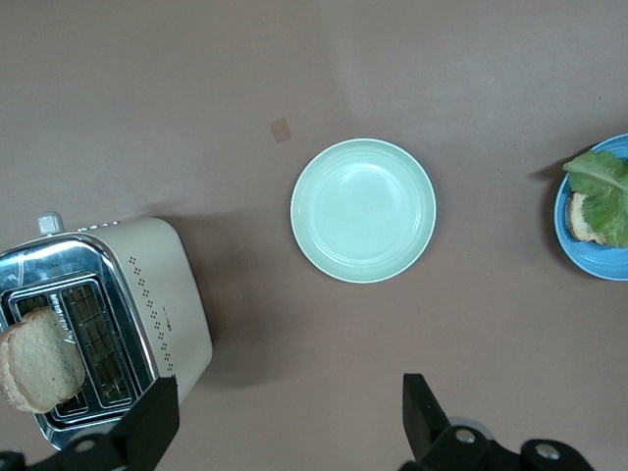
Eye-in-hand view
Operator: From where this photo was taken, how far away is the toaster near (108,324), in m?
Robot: 0.399 m
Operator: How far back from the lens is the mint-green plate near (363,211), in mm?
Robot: 538 mm
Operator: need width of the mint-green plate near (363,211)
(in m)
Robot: 0.201 m
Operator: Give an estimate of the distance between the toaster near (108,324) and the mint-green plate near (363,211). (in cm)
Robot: 34.4 cm
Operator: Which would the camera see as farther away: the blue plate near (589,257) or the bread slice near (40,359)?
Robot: The blue plate
